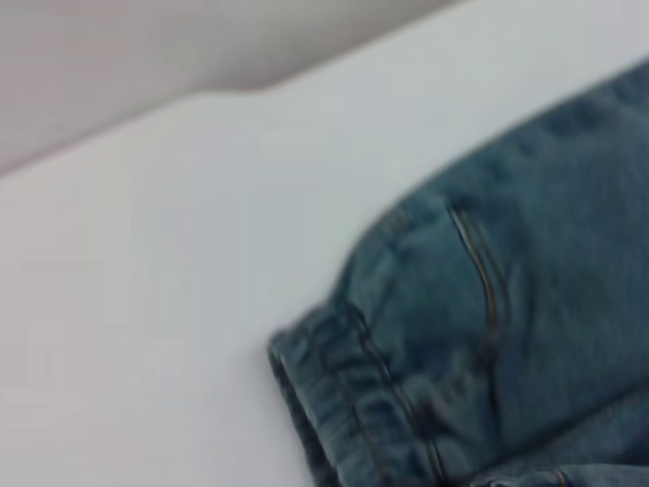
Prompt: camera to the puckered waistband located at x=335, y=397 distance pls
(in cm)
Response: 28.5 centimetres

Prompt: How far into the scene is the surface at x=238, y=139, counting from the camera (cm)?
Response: 39.2 centimetres

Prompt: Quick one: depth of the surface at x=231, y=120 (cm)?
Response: 40.2 centimetres

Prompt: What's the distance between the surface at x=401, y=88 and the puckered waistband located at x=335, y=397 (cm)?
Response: 20.4 centimetres

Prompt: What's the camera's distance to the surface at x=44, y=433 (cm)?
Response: 31.6 centimetres

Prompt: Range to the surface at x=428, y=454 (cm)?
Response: 27.0 centimetres

